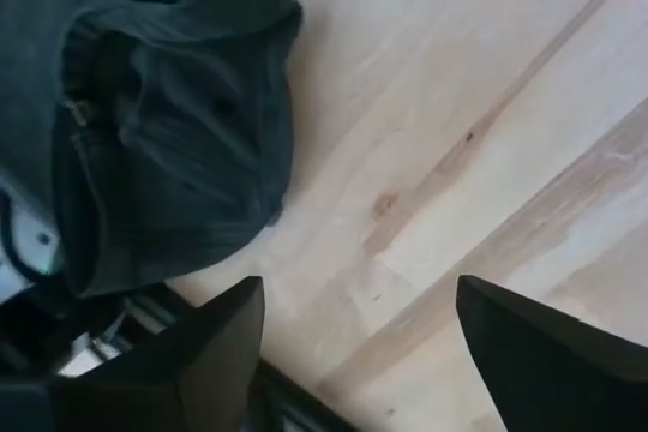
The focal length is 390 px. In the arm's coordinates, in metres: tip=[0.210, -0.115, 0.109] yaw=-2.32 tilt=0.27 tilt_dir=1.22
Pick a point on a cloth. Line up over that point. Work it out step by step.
Cloth: at (118, 96)
Going straight down, the gripper lands at: (393, 162)
Gap right in the picture ≈ -0.156 m
Gap up in the picture ≈ 0.033 m
Picture right, in the arm's axes = (cos(yaw), sin(yaw)) = (cos(-2.32), sin(-2.32)) = (-0.681, -0.732)
Picture up, in the arm's axes = (-sin(yaw), cos(yaw)) = (0.732, -0.681)
Move = gap right × picture right + gap up × picture up = -0.156 × (-0.681, -0.732) + 0.033 × (0.732, -0.681) = (0.130, 0.092) m
Target = tip + move = (0.210, -0.115) + (0.130, 0.092) = (0.340, -0.023) m
Distance to move = √(0.130² + 0.092²) = 0.159 m
Already lined up (within 0.02 m)? 0.159 ≥ 0.02, so no
